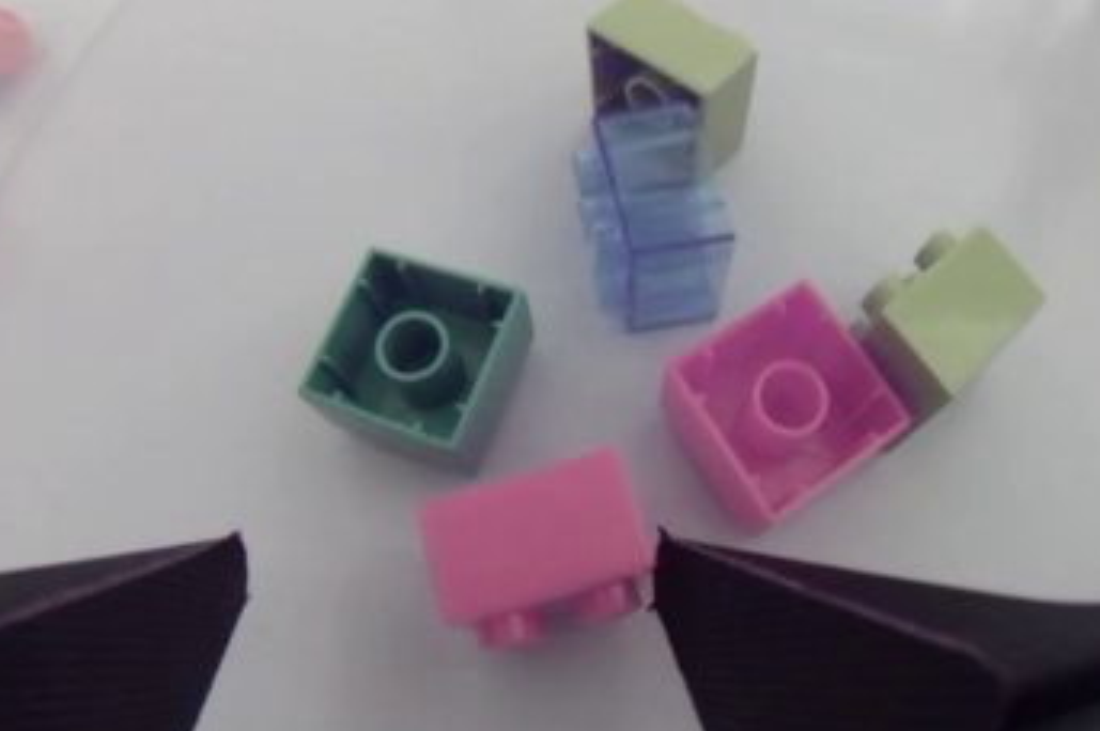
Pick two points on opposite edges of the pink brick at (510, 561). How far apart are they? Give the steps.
Actual size ≈ 3.2 cm
Opposite edges: (431, 585), (646, 521)
Size in pixels = √((646 - 431)² + (585 - 521)²) = 224 px
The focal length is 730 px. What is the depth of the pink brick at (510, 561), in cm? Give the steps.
Distance = focal length · actual size / size in pixels = 730 · 3.2 / 224 = 10.4 cm
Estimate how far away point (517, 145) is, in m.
0.165
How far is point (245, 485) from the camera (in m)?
0.147
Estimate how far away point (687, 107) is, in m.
0.124
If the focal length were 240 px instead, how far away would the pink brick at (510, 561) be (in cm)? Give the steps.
Distance = focal length · actual size / size in pixels = 240 · 3.2 / 224 = 3.4 cm
